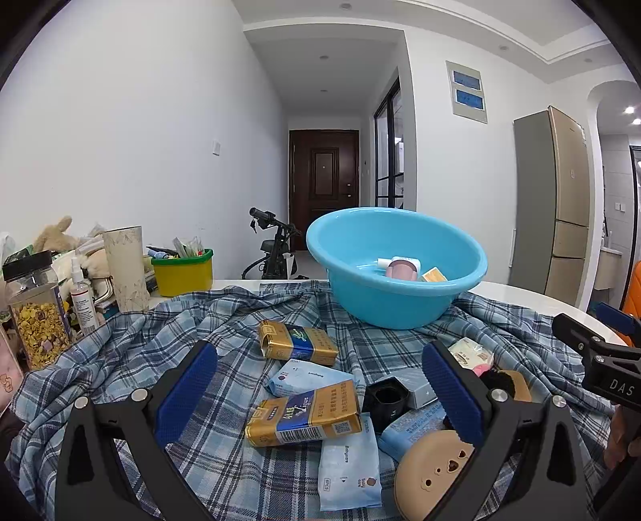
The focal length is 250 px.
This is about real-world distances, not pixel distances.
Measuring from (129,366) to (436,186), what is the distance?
166.8cm

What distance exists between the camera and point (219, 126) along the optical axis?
118.9 cm

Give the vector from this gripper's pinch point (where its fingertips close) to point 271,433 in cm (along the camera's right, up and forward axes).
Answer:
(-3.4, -7.9, 1.1)

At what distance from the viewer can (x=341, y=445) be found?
142 mm

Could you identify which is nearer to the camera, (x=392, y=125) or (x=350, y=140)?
(x=392, y=125)

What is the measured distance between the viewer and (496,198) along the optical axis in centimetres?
139.4

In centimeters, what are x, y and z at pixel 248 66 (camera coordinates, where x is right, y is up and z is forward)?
(-58.4, 166.0, 143.8)

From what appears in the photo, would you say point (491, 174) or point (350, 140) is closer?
point (491, 174)

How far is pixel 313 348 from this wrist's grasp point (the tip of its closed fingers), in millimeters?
130

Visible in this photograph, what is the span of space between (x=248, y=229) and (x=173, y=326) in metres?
1.714

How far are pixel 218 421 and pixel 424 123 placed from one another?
5.665 ft

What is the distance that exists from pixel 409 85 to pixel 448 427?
6.032 feet

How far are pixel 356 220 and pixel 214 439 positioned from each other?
1.453 feet

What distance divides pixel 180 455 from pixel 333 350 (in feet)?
0.625

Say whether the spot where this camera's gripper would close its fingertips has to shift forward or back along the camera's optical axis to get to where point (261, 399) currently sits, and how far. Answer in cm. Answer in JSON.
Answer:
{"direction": "forward", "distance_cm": 6.8}

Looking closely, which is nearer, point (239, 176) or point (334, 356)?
point (334, 356)

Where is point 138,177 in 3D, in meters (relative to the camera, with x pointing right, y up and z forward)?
(-0.602, 0.305, 0.606)

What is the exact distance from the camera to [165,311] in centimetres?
32.2

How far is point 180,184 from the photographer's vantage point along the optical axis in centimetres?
88.9

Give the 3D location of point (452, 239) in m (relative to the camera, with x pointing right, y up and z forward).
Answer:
(0.251, 0.056, 0.416)

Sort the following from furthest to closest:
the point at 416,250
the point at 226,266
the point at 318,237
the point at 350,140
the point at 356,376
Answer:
1. the point at 350,140
2. the point at 226,266
3. the point at 416,250
4. the point at 318,237
5. the point at 356,376

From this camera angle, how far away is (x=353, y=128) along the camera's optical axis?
11.851 ft

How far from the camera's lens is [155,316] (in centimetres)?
30.6

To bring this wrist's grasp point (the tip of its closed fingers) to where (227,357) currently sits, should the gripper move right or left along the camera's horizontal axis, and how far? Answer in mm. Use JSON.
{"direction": "left", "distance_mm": 99}

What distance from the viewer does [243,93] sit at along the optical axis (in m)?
1.455

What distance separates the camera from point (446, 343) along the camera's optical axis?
290mm

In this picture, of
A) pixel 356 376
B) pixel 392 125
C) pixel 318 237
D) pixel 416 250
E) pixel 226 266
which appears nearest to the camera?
pixel 356 376
